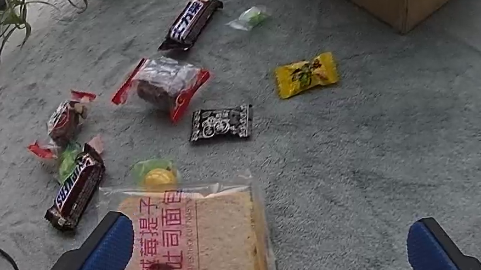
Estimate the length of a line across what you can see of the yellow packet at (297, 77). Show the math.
Real size ≈ 4.9 cm
Edges: (277, 84), (336, 66)
Size in pixels = √((336 − 277)² + (84 − 66)²) = 62 px
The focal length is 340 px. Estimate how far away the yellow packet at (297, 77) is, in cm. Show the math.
Distance = focal length × real size / size in pixels = 340 × 4.9 / 62 = 26.9 cm
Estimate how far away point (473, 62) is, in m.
0.24
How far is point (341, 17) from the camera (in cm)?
30.0
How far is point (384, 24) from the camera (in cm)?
28.3
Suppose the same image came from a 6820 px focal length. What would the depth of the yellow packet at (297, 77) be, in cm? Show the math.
Distance = focal length × real size / size in pixels = 6820 × 4.9 / 62 = 539.0 cm
